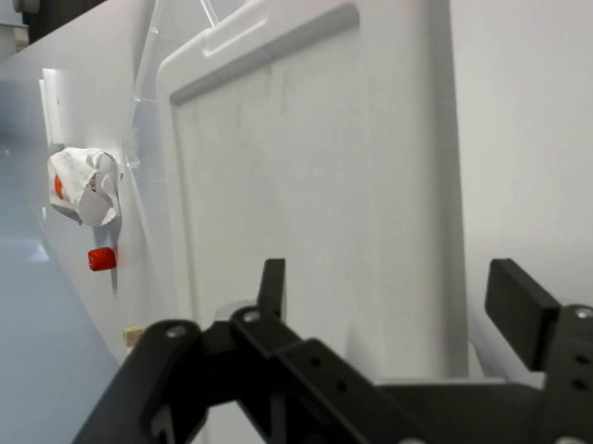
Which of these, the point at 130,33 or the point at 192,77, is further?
the point at 130,33

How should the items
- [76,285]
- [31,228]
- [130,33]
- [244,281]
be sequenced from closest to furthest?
[244,281]
[130,33]
[76,285]
[31,228]

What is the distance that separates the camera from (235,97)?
9.35 inches

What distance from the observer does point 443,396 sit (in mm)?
92

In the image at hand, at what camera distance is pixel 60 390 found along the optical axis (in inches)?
38.40

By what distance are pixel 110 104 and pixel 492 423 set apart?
943mm

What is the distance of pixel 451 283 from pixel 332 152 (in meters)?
0.069

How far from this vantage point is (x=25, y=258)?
62.74 inches

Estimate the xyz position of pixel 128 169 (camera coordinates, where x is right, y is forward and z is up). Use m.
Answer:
(-0.311, 0.848, 0.097)

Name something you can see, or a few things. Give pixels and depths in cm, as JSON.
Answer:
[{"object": "red cylinder", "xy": [102, 258], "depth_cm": 96.5}]

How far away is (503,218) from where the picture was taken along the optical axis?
0.199 meters

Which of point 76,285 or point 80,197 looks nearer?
point 80,197

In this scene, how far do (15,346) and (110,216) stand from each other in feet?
1.557

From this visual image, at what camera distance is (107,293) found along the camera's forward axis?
3.588 feet

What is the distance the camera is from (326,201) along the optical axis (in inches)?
7.44

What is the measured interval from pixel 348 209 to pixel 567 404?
0.110 m

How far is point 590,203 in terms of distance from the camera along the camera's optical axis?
0.552ft

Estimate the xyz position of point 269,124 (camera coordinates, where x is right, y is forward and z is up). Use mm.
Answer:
(-13, 216, 46)
